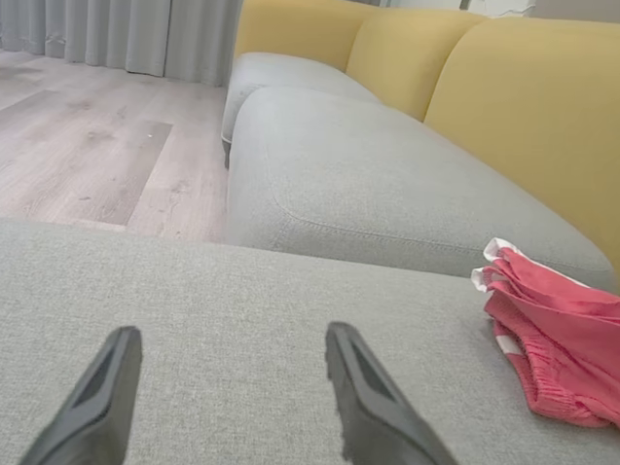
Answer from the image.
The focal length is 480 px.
Q: If I'm looking through this camera, how far away is the point at column 93, row 138? Use a full sentence.
A: The depth at the point at column 93, row 138 is 1.87 m.
Q: Depth check: is the point at column 64, row 74 in front of the point at column 163, row 23 from the camera's point of view? (yes/no)
A: Yes
Q: From the camera, how far is the point at column 242, row 289? Use a full sentence.
A: Along the camera's viewing axis, the point at column 242, row 289 is 0.36 m out.
Q: Which of the point at column 595, row 9 and the point at column 68, row 205 is at the front, depth-wise? Use a full sentence.
A: Looking at the point at column 595, row 9 and the point at column 68, row 205, what sits nearer the lens is the point at column 68, row 205.
Q: What's the depth to the point at column 548, row 5? Use a full sentence.
A: Relative to the camera, the point at column 548, row 5 sits at a depth of 1.76 m.
